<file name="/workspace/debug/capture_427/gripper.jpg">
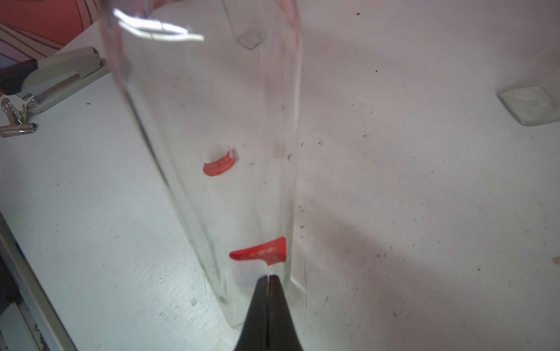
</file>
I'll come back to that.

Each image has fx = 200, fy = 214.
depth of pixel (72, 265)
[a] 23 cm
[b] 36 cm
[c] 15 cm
a
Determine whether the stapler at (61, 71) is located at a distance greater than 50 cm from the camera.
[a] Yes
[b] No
b
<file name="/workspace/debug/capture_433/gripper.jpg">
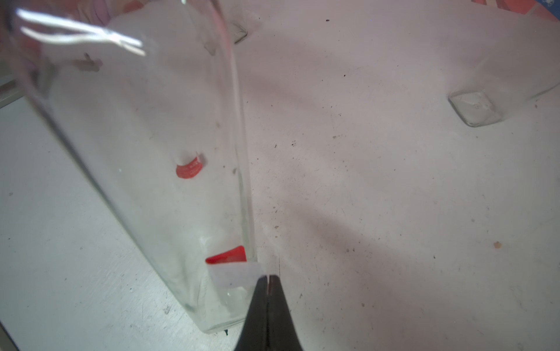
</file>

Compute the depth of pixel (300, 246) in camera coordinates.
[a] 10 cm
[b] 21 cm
b
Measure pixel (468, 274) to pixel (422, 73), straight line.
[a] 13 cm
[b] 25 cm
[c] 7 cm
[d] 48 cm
b
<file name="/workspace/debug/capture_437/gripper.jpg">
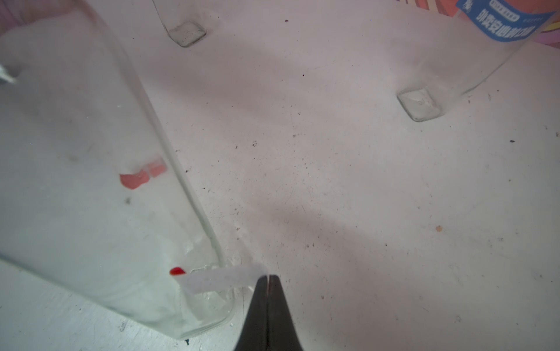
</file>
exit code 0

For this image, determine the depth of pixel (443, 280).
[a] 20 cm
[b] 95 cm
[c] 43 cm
a
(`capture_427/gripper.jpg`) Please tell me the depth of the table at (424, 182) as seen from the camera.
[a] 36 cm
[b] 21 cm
b
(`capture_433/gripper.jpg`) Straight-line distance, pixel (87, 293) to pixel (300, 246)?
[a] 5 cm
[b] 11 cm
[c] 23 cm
c
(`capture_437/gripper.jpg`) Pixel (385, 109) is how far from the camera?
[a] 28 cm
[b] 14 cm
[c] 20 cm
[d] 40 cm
a
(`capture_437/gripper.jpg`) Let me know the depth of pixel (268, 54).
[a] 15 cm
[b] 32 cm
b
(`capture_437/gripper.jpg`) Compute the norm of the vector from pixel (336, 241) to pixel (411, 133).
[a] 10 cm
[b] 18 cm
b
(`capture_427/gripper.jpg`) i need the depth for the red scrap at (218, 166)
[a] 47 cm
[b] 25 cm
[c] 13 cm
b
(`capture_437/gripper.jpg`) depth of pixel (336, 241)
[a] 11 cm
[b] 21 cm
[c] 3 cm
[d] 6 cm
b
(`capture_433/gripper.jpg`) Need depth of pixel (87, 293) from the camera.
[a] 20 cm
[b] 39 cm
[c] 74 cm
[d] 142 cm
a
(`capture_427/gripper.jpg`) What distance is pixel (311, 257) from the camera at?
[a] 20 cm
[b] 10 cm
a
